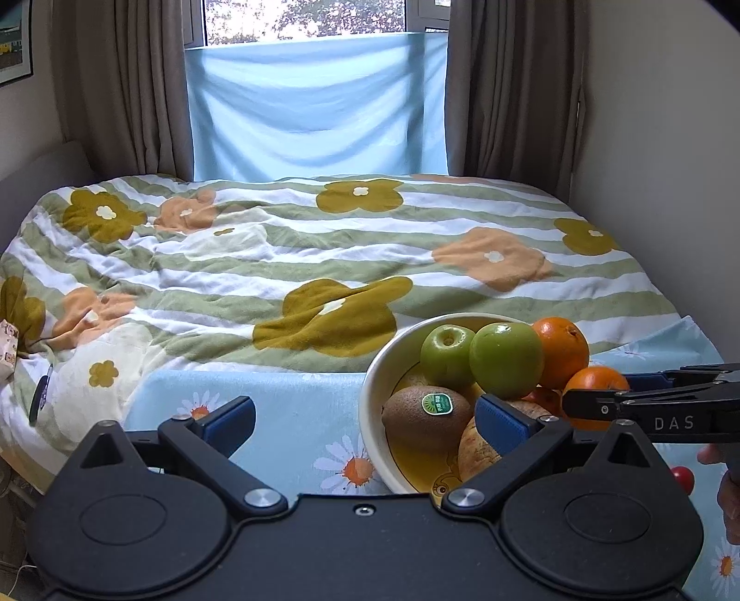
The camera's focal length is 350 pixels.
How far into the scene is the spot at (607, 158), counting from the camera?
92.6 cm.
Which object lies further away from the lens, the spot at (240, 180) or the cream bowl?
The spot at (240, 180).
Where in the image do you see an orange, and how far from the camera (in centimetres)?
(562, 352), 22.6 cm
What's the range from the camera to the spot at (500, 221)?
90.8 cm.
